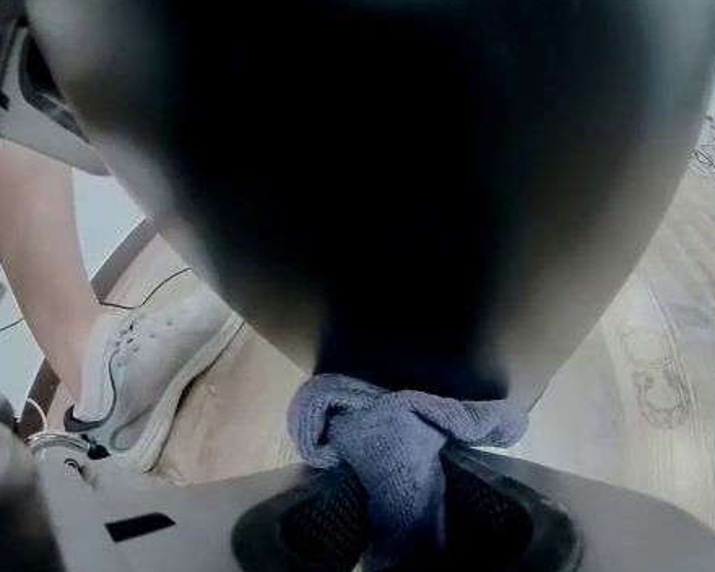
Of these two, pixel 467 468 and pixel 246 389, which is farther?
pixel 246 389

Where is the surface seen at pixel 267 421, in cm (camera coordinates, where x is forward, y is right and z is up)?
(22.4, -9.6, -13.2)

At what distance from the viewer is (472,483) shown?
0.057m

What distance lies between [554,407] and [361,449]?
0.563 ft

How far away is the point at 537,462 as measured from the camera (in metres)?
0.117

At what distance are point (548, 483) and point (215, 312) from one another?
1.186 feet

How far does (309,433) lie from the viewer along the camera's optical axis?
81 mm

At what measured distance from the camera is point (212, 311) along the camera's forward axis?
12.16 inches

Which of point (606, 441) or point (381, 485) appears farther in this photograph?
point (606, 441)

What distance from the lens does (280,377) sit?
25.6cm

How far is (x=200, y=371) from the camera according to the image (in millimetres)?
303

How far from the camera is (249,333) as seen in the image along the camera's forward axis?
32.3 cm

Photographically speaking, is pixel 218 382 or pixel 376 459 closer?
pixel 376 459

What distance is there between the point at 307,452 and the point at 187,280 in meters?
0.538

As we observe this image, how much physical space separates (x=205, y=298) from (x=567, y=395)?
0.416 metres

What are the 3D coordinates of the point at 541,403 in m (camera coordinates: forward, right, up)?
(0.144, 0.144, -0.091)

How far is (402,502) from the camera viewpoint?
6.2cm
